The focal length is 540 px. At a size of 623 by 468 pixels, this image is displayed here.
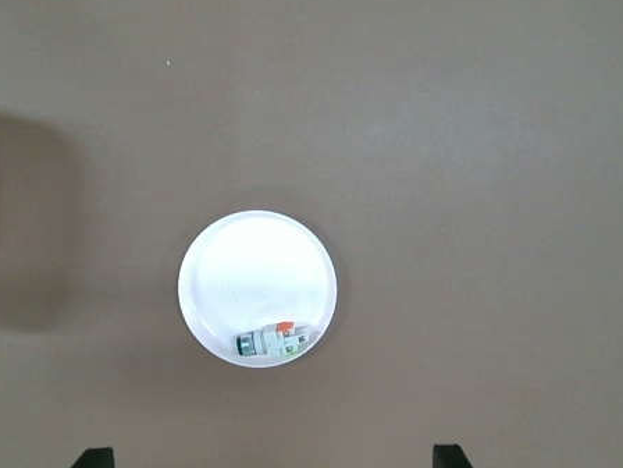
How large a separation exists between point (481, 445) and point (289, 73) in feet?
1.64

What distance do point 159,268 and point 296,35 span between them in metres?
0.31

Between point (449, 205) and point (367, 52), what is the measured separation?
0.20 metres

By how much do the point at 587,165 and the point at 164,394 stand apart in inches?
22.51

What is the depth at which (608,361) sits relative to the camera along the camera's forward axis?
25.13 inches

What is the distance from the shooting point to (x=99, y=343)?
2.126 ft

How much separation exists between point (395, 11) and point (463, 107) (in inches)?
5.22

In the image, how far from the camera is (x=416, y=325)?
640mm

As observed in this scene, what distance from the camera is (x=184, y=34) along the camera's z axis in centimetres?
62.4

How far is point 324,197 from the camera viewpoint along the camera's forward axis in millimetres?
633

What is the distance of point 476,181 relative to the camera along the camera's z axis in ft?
2.06

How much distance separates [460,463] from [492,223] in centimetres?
53.3

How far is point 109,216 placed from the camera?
639 mm

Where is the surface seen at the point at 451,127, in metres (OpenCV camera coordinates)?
(0.161, -0.122, 0.624)

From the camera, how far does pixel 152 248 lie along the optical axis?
2.102ft

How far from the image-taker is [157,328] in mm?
646

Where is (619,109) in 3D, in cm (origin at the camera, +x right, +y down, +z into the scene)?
(35.3, -14.2, 62.0)

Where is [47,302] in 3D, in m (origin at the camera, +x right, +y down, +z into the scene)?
(-0.320, 0.084, 0.646)
